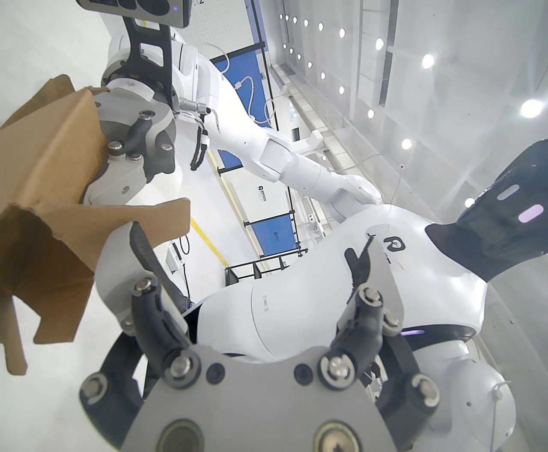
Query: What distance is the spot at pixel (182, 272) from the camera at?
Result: 64.1 in.
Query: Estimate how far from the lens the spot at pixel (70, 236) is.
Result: 3.4 in.
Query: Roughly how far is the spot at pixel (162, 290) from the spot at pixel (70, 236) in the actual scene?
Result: 1.9 in.
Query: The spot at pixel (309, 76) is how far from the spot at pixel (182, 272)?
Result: 261.2 in.
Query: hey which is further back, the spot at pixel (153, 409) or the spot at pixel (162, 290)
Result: The spot at pixel (162, 290).
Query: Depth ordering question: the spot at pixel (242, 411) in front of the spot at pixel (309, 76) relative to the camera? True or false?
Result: True.
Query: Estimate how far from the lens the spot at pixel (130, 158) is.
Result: 5.1 in.
